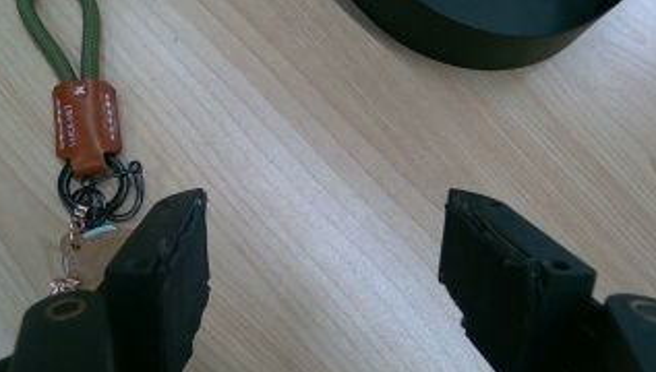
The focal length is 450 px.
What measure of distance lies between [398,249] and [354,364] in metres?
0.051

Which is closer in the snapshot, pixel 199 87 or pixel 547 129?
pixel 199 87

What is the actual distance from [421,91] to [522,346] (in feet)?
0.524

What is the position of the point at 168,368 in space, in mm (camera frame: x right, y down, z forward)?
(-26, 30, 70)

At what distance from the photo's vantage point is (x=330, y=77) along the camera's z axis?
8.34 inches

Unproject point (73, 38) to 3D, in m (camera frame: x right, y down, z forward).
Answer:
(-0.115, -0.067, 0.194)

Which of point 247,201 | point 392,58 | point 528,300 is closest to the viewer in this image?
point 528,300

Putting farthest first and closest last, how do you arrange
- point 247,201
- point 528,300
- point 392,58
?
point 392,58 → point 247,201 → point 528,300

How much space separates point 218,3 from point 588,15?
0.189m

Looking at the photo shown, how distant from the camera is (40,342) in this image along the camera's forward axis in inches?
2.22

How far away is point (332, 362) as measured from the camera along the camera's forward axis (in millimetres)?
178

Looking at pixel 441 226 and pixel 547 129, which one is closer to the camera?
pixel 441 226

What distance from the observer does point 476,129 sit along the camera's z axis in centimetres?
21.9

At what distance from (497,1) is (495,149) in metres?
0.081

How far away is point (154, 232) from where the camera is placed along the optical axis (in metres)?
0.079

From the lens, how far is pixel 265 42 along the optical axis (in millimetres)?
211

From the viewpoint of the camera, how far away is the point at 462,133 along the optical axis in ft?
0.711

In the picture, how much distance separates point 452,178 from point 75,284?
0.166m

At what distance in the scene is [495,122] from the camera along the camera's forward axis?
0.222 metres

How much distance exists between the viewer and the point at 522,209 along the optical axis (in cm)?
21.2

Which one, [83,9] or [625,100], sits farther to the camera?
[625,100]

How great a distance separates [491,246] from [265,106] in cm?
13.9

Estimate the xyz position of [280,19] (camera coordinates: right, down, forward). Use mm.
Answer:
(-23, -80, 215)
